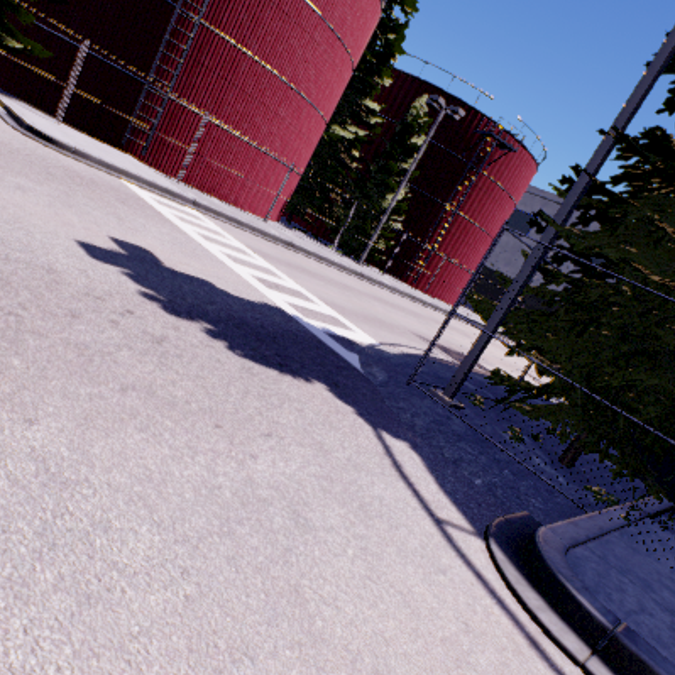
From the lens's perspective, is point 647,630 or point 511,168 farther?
point 511,168

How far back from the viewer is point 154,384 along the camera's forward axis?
4868mm

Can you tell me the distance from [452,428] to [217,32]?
20538mm

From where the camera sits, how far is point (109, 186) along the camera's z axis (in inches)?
539

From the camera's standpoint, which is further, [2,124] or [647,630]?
[2,124]

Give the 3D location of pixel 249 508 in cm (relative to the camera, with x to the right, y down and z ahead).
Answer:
(-65, 125, 386)

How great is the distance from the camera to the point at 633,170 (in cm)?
905

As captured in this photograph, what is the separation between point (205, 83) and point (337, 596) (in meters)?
23.6

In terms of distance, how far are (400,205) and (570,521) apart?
29.8m

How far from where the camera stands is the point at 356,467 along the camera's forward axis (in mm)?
5514

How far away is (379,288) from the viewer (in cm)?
2672

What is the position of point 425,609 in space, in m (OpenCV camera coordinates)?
(0.62, 1.95, 3.86)

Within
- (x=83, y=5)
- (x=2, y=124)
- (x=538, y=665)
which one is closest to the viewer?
(x=538, y=665)

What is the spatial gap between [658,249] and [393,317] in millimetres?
10202

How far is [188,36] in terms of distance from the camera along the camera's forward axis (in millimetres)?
21807

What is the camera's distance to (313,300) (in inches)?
538

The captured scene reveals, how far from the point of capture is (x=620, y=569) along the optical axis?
236 inches

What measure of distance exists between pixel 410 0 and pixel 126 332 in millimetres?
34074

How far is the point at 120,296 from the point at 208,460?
3.29 meters

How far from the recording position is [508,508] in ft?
22.1

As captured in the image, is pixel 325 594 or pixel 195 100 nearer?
pixel 325 594

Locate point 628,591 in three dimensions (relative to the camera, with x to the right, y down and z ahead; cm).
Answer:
(286, 252, 551)

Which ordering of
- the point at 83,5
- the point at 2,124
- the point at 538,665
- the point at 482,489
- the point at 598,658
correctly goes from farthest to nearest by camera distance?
the point at 83,5 → the point at 2,124 → the point at 482,489 → the point at 598,658 → the point at 538,665
